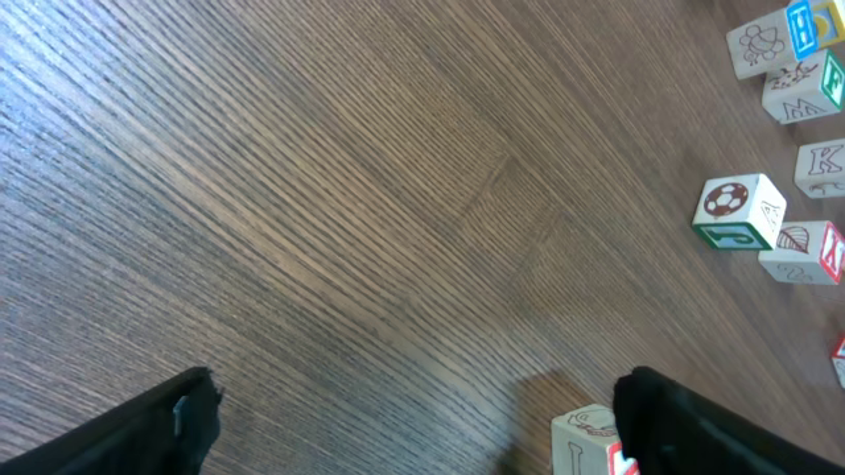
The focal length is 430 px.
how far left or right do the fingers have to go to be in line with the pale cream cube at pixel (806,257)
23.1 centimetres right

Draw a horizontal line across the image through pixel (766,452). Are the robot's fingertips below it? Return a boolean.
false

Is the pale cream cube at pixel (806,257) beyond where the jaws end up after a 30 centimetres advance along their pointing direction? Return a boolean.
false

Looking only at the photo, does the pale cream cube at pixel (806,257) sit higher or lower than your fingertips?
higher

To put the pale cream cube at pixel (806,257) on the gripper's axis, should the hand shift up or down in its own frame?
down

